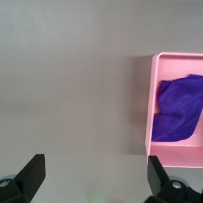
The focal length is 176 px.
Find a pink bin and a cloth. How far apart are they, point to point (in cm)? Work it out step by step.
Pink bin: at (150, 104), depth ≈ 50.3 cm
Cloth: at (180, 108), depth ≈ 52.6 cm
Offset in the image plane ≈ 9.8 cm
Depth offset = 52.6 - 50.3 = 2.3 cm
Distance = √(offset in the image plane² + depth offset²) = √(9.8² + 2.3²) = 10.1 cm
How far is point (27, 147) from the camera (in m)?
0.613
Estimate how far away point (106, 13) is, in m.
0.491
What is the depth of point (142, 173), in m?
0.629
